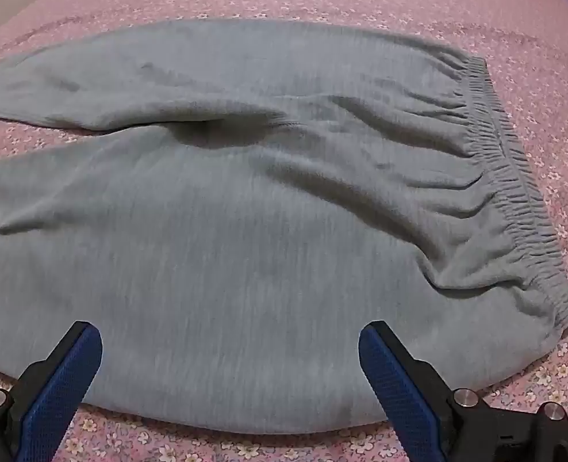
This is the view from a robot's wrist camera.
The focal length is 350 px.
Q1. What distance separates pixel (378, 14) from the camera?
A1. about 35.5 centimeters

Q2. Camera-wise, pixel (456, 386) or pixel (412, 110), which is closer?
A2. pixel (456, 386)

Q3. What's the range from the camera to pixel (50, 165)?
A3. about 22.7 centimeters

